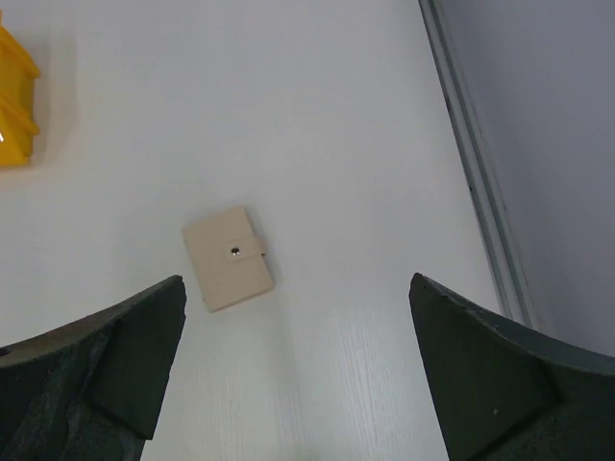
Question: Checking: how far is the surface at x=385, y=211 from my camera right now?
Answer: ~18.2 inches

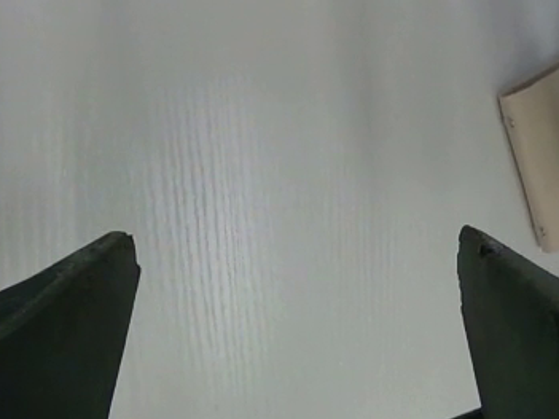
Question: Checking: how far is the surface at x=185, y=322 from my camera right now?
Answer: ~10.9 inches

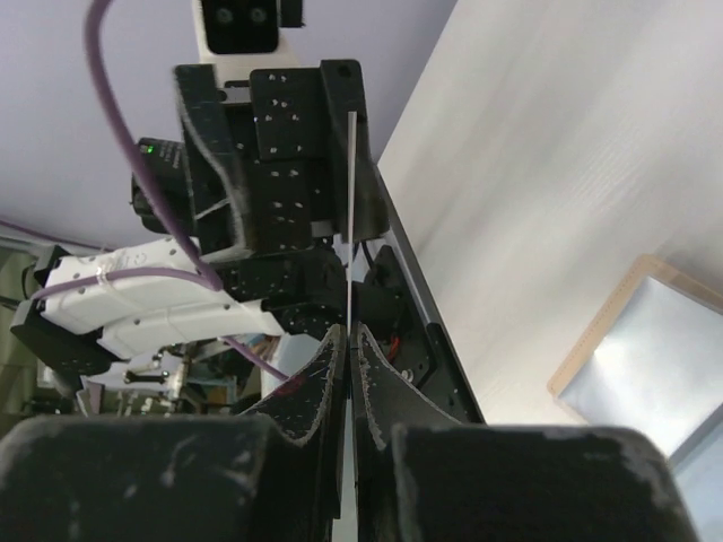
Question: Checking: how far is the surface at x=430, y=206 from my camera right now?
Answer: ~19.7 inches

